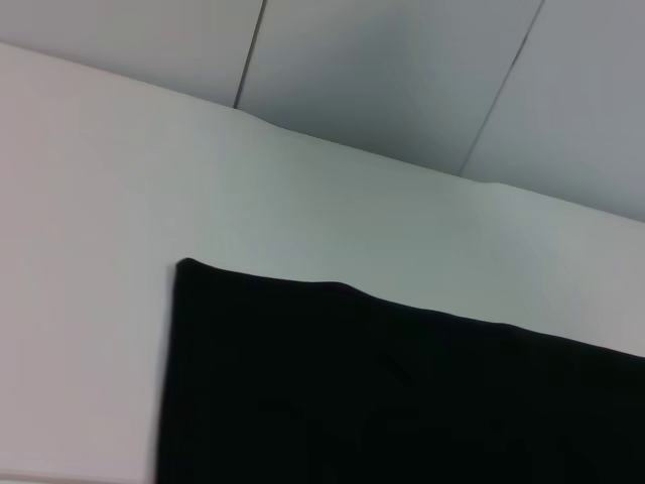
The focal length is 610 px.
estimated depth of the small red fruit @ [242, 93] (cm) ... small red fruit not found
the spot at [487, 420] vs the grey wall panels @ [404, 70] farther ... grey wall panels @ [404, 70]
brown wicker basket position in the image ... brown wicker basket not visible
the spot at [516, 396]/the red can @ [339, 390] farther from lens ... not in frame
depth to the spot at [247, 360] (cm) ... 36.4
